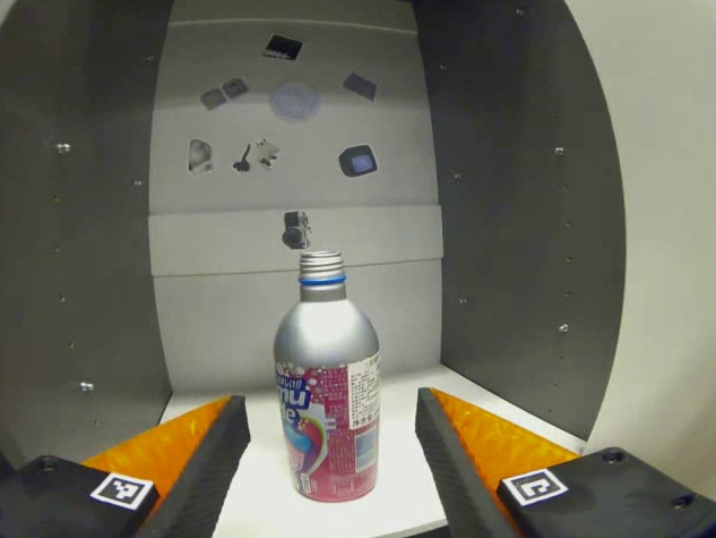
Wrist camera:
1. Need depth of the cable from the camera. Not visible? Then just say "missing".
missing
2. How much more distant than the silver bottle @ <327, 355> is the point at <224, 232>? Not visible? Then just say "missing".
about 19.3 centimetres
